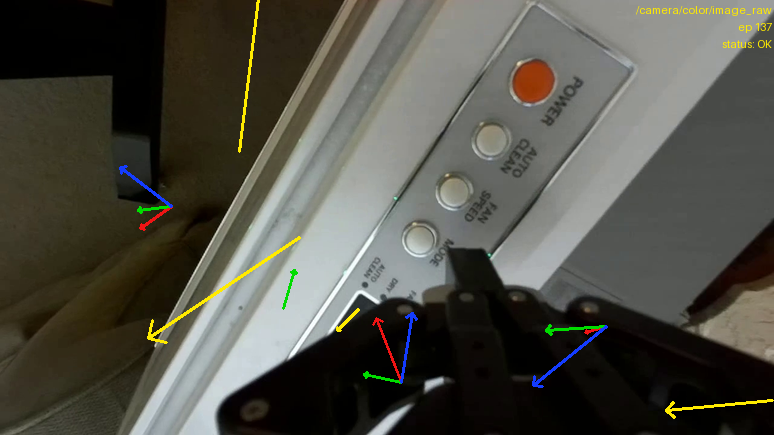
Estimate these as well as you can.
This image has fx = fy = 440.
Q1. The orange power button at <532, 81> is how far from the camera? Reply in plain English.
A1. The picture puts the orange power button at <532, 81> at a depth of 169 mm.

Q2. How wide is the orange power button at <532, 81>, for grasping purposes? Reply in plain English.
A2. The width across the orange power button at <532, 81> works out to 18 mm.

